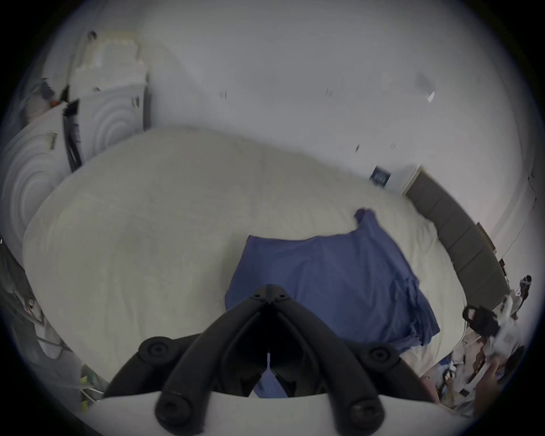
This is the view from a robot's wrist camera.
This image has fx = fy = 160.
1. what depth is the point at (178, 213) at
Give it in m.
0.353 m.
2. Hey, which is nearer the camera, the point at (304, 153) or the point at (245, 141)?
The point at (245, 141) is closer to the camera.
3. Can you tell how far the point at (245, 290) is from the camera, in m?
I'd say 0.269 m.
4. Distance from the point at (304, 153) to the point at (178, 213), in m?
Best guess: 0.938 m.
